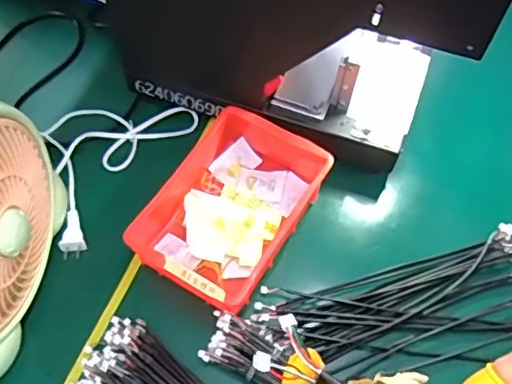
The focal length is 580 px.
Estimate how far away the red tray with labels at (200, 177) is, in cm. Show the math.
Edges: (278, 125), (174, 283)
Real size ≈ 19.6 cm
Size in the image = sqrt((278 - 174)^2 + (283 - 125)^2) = 189 px
Depth = focal length * real size / size in the image = 580 * 19.6 / 189 = 60.1 cm
